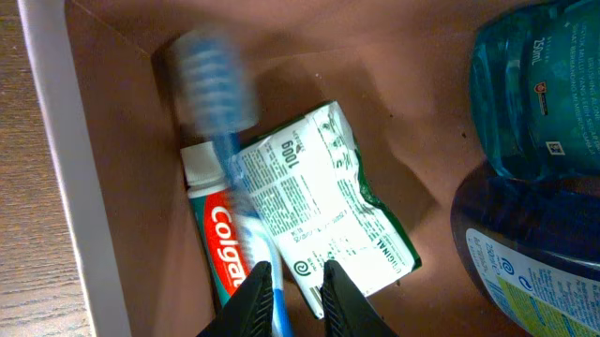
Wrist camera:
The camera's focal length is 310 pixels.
What's the distance between the gripper's fingertips and the container seen at (373,55)?
Close to 4.7 in.
What is the fingertip distance to the toothbrush seen at (211,80)?
About 3.2 in from the toothbrush seen at (211,80).
Do we move right or left to line up with the teal mouthwash bottle seen at (536,54)?
Right, I think.
How much higher or lower than the tool line is the teal mouthwash bottle seen at (536,54), as seen by the wrist camera?
2.4 in up relative to the gripper axis.
Looking at this photo, what's the depth of the teal mouthwash bottle seen at (536,54)?
About 4.8 in.
